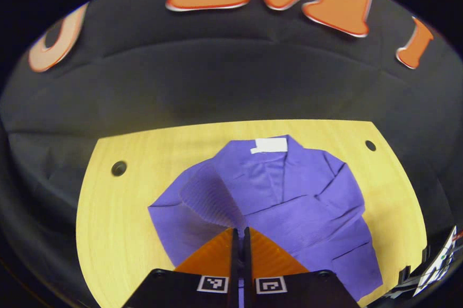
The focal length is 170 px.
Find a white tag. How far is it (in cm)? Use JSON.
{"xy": [268, 145], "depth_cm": 49.6}
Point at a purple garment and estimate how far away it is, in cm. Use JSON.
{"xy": [287, 193], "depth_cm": 41.1}
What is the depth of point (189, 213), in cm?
35.3
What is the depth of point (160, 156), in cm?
46.8
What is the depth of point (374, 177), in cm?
44.7
